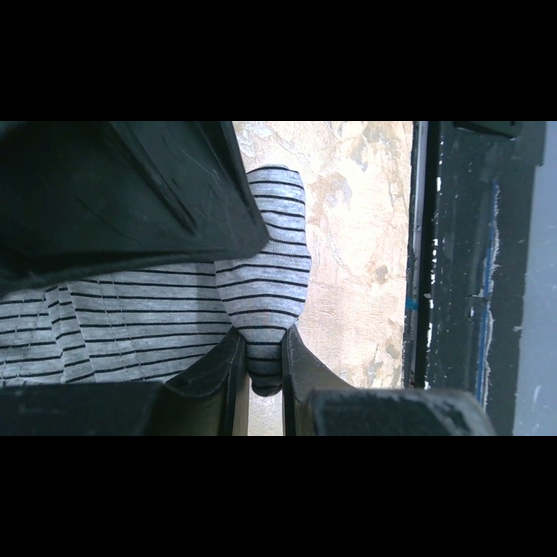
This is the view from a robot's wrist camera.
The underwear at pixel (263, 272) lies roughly 42 mm from the fingertips.
